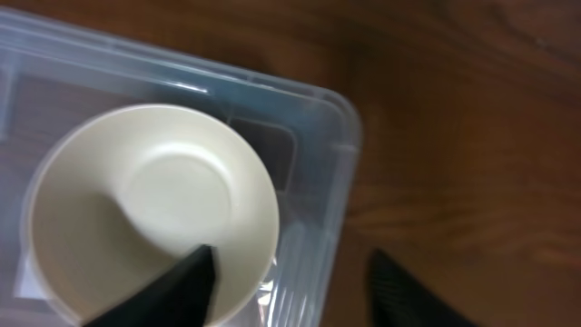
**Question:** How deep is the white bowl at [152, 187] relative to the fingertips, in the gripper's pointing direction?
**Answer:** 0.166 meters.

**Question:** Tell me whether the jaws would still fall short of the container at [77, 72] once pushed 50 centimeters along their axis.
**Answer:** No.

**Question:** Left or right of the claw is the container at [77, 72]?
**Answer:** Left.

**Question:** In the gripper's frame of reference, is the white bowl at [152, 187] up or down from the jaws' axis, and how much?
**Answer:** Down: 0.064 meters.

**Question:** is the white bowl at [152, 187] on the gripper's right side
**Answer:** No.

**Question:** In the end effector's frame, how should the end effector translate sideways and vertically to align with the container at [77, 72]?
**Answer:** Left: 0.205 meters, up: 0.033 meters.

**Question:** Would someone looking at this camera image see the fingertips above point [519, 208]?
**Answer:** No.

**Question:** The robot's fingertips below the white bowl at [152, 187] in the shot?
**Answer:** Yes.

